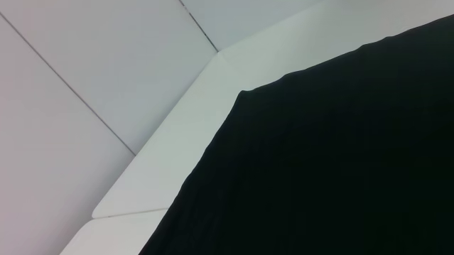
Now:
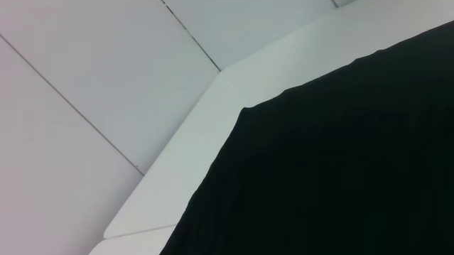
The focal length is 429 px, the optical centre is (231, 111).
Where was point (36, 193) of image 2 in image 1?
[23, 169]
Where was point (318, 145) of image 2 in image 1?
[321, 134]
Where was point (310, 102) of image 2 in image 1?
[312, 88]
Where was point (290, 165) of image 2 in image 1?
[291, 152]
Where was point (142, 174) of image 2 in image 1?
[134, 154]
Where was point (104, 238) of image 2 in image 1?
[93, 218]
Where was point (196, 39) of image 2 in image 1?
[194, 17]
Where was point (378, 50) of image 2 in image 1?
[386, 37]
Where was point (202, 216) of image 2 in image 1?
[195, 201]
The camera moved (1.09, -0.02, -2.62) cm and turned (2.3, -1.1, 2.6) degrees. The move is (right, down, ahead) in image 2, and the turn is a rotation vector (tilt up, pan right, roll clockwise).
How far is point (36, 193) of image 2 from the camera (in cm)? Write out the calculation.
Same point in image 1: (23, 169)
Lens distortion: small
Corrected for the turn = (23, 169) rotated by (-2.3, 1.1, -2.6) degrees = (35, 195)
Shift in y = 195 − 193 = 2 px, too small to triangulate
Estimated depth ≈ 80.7 cm
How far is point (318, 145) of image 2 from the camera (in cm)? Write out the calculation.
Same point in image 1: (321, 134)
Lens distortion: small
Corrected for the turn = (321, 134) rotated by (-2.3, 1.1, -2.6) degrees = (331, 147)
Shift in x = 331 − 318 = 13 px
Pixels from centre = 331 − 231 = 100 px
Depth = (focal length × move right − pixels from centre × move ahead) ÷ shift = (429 × 1.09 − 100 × (-2.62)) ÷ 13 = (467.61 − (-262)) ÷ 13 = 729.61 ÷ 13 = 56.1 cm
